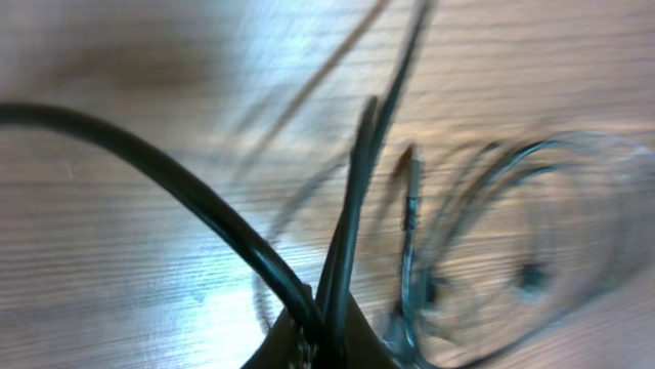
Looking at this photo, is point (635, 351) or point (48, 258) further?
point (635, 351)

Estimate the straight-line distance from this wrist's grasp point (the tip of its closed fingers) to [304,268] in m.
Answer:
0.089

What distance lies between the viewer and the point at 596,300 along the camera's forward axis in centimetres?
29.3

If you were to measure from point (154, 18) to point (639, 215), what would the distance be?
36.5 cm

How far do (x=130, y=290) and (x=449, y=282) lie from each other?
0.189 metres

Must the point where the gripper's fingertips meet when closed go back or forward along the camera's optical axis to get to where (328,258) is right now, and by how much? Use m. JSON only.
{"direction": "forward", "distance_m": 0.077}

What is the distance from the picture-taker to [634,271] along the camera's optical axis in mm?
297

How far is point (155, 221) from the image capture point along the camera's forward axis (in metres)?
0.149

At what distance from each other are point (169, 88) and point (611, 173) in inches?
11.62

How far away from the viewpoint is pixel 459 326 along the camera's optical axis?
9.55 inches

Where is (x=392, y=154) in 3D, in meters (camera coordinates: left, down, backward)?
(-0.034, -0.016, -0.177)

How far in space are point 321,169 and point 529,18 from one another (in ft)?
0.456

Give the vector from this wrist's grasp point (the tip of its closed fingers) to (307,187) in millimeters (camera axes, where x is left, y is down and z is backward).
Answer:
(10, -33, -72)

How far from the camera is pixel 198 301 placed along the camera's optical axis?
16.9 centimetres

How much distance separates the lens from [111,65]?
125 millimetres

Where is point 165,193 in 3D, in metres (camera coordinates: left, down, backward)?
(0.072, 0.004, -0.147)

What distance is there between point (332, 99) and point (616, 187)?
239mm

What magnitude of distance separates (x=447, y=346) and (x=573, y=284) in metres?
0.124

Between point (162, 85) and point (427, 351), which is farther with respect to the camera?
point (427, 351)

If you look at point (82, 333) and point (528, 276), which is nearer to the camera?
point (82, 333)

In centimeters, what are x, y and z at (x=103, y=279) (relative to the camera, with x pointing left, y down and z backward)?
(10.2, 4.3, -15.0)

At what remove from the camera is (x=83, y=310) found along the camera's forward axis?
0.497 feet

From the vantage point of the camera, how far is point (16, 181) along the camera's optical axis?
12.8cm

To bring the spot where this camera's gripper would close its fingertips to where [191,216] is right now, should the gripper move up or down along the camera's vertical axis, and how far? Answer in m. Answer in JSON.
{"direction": "up", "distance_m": 0.019}

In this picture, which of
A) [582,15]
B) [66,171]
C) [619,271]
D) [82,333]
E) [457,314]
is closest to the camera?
[66,171]

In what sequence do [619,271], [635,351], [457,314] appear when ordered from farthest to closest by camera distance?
[635,351]
[619,271]
[457,314]

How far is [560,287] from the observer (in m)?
0.268
